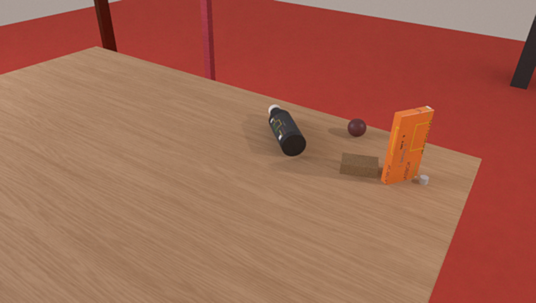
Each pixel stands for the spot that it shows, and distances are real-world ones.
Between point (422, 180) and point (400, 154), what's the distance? 78 mm
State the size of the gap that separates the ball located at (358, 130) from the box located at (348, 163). 99 mm
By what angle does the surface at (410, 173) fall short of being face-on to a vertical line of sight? 90 deg
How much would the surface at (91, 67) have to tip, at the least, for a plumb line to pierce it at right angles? 0 deg
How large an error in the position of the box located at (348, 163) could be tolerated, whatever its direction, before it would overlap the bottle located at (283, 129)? 76 mm
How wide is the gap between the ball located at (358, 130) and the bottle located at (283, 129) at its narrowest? 119 mm
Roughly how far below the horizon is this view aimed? 32 deg
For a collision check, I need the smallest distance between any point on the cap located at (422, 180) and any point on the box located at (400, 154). 10 mm
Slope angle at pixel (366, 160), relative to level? 0 deg
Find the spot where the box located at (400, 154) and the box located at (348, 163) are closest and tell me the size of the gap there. 9 mm
